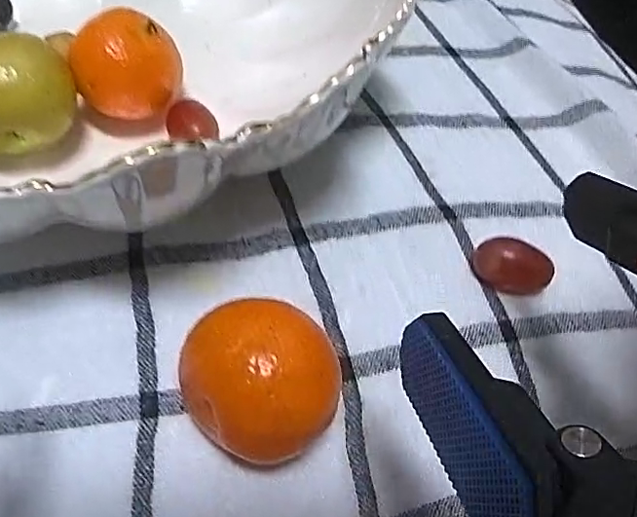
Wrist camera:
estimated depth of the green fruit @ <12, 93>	18 centimetres
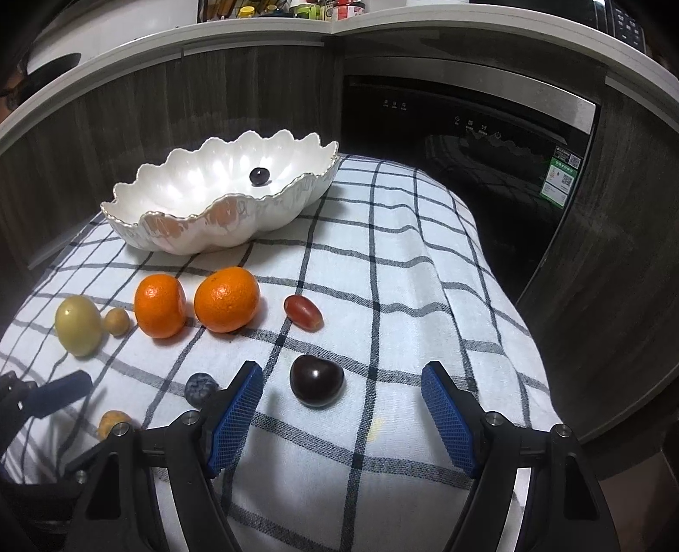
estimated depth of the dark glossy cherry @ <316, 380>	12 centimetres
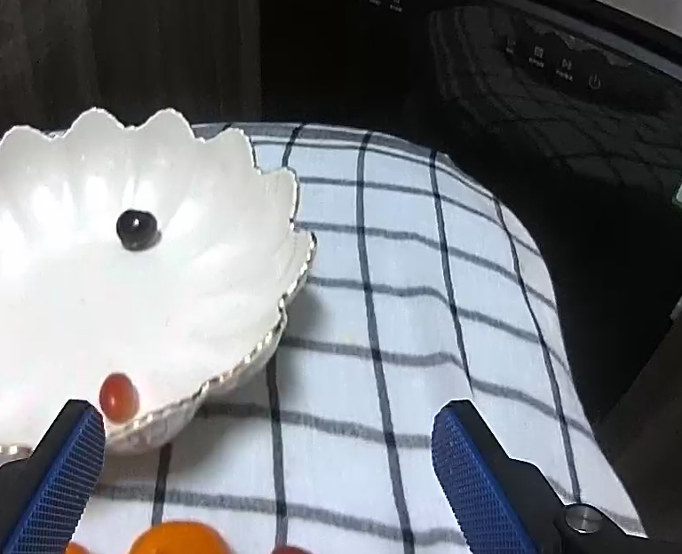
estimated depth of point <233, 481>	25 centimetres
